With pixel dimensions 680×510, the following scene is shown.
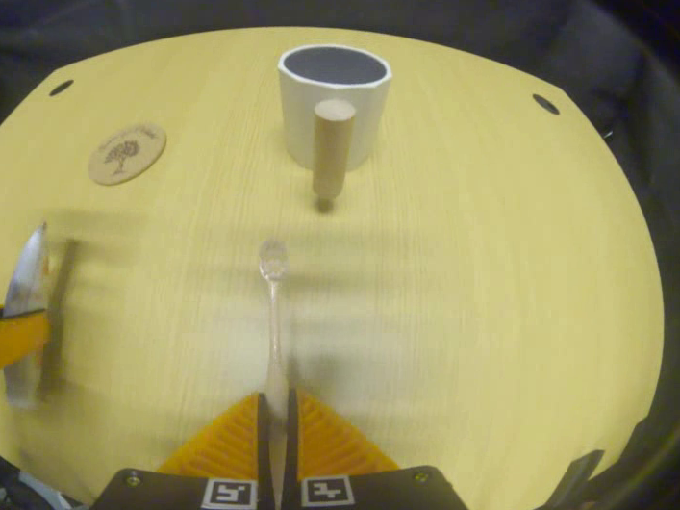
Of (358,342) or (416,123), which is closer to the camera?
(358,342)

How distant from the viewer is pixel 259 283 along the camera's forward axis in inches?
8.05

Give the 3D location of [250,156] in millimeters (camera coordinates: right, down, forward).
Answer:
(-75, -100, 252)

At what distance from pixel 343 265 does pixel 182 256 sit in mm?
119

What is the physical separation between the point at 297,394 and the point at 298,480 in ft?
0.23

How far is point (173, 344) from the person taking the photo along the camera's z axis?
0.18 metres

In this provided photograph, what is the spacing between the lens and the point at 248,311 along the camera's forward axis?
0.642 feet

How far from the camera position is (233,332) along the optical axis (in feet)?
0.62

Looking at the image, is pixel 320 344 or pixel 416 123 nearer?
pixel 320 344

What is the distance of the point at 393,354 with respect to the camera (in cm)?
19.4

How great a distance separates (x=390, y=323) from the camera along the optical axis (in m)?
0.20

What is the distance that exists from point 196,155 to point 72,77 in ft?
1.51

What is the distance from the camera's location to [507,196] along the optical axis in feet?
0.86

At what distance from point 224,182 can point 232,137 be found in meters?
0.06

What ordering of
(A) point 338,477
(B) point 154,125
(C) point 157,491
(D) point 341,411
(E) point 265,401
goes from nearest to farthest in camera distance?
(C) point 157,491 < (A) point 338,477 < (E) point 265,401 < (D) point 341,411 < (B) point 154,125

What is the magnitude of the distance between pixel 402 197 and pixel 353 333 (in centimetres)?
12.9

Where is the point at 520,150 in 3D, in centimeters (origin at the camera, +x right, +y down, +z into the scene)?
(21.9, -13.7, 29.7)

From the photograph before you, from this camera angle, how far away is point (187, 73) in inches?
12.18

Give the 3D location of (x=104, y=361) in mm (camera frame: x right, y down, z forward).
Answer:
(-168, 89, 164)

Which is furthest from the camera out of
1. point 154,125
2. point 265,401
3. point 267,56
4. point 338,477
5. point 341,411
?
point 267,56

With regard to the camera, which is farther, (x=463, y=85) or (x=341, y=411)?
(x=463, y=85)

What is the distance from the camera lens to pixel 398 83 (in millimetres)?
325

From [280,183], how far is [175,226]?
0.306ft
